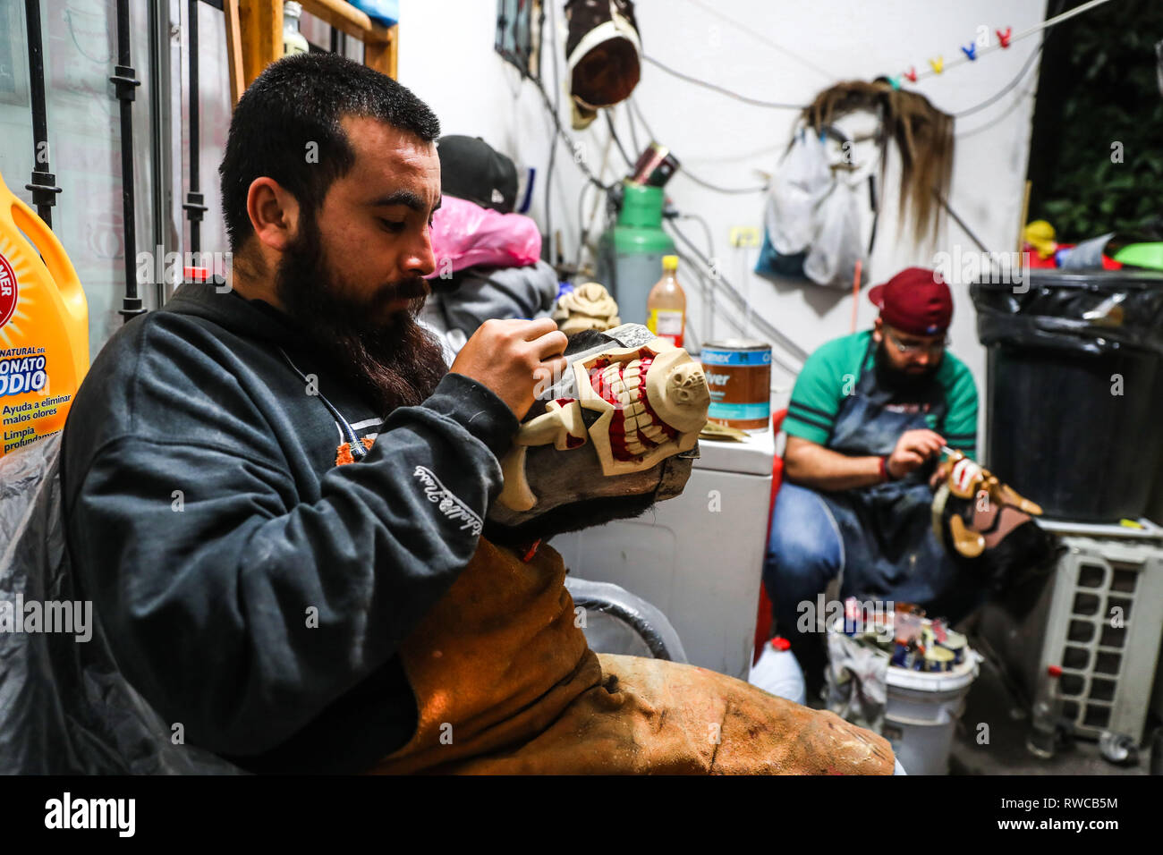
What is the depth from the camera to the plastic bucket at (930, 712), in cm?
173.1
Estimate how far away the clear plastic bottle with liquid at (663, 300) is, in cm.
229.7
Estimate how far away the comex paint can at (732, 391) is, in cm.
175.4
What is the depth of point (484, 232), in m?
1.750
